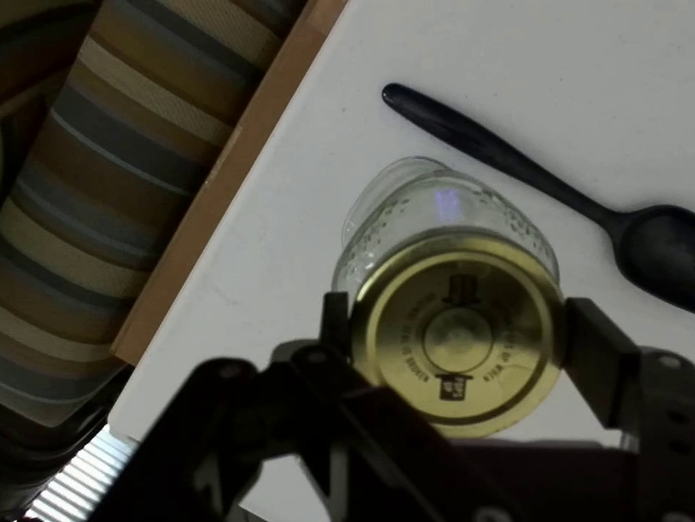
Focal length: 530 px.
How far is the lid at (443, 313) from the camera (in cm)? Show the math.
Actual size: about 6.2 cm
Endpoints: (378, 266), (549, 389)
Apparent size = sqrt((549 - 378)^2 + (389 - 266)^2) = 211 px
Depth = focal length * actual size / apparent size = 530 * 6.2 / 211 = 15.6 cm
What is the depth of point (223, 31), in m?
0.349
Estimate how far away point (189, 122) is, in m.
0.366
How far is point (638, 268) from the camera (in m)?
0.326
